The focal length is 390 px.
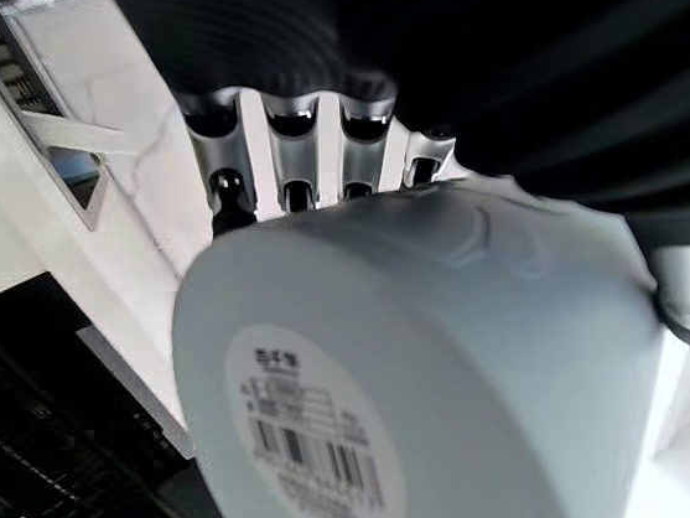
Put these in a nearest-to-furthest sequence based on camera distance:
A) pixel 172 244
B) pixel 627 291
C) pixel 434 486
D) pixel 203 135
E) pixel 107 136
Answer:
pixel 434 486
pixel 627 291
pixel 203 135
pixel 107 136
pixel 172 244

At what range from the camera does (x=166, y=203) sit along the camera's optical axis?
3.240 ft

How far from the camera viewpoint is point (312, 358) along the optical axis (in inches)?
2.54

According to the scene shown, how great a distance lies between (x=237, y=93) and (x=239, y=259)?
0.06 metres

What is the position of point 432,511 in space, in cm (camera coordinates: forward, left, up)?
(5.8, -1.4, -4.0)

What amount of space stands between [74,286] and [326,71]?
1.534ft

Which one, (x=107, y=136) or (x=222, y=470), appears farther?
(x=107, y=136)

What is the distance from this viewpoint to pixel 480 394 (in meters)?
0.05

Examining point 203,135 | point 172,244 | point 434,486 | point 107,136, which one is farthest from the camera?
point 172,244

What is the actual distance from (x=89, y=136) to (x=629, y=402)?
0.65 meters

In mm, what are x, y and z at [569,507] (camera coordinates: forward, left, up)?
(49, -30, -34)

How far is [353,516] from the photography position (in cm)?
6.8

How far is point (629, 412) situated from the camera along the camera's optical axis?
6.6 centimetres

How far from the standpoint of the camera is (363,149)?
14.8 centimetres

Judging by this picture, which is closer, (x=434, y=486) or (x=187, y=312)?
(x=434, y=486)

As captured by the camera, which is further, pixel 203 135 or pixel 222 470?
pixel 203 135

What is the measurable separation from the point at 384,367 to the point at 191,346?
48 millimetres

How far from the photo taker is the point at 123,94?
887mm

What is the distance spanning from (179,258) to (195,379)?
3.394ft

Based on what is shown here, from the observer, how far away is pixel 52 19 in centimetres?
80.7

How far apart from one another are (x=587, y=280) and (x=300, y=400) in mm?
61

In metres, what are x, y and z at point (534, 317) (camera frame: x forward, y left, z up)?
(0.060, -0.030, -0.009)

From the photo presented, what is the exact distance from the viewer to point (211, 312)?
0.255ft
